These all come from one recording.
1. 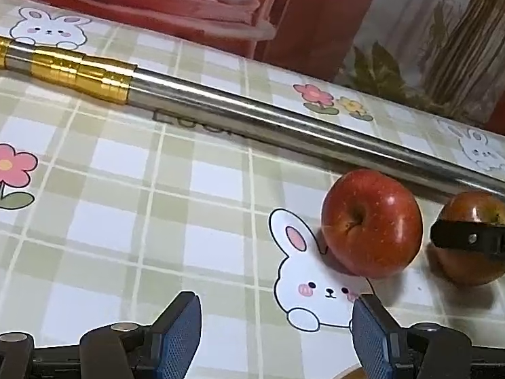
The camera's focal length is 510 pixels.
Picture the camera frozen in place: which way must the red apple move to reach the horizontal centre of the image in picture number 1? Left
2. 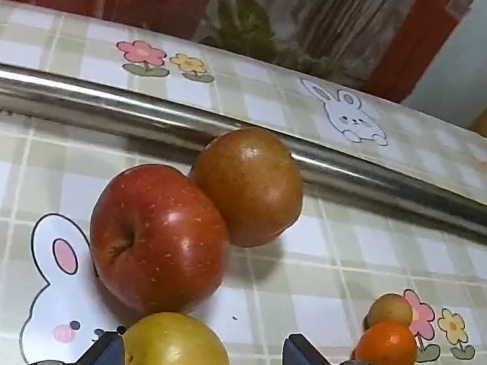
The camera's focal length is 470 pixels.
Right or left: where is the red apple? Left
